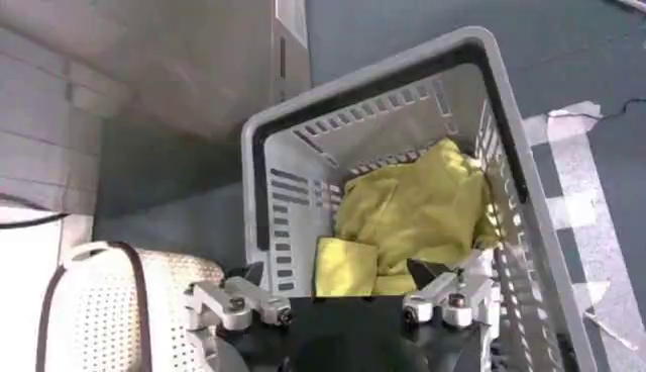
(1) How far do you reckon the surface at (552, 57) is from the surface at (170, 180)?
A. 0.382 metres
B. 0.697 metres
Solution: B
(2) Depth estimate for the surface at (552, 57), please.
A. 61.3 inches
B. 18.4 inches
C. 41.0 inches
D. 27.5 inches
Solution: B
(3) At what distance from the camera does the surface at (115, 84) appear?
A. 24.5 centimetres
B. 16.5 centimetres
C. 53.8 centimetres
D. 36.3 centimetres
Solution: D
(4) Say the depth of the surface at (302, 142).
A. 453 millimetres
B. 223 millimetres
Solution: A
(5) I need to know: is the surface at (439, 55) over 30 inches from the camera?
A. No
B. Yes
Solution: A
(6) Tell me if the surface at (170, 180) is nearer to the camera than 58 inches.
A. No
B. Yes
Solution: B
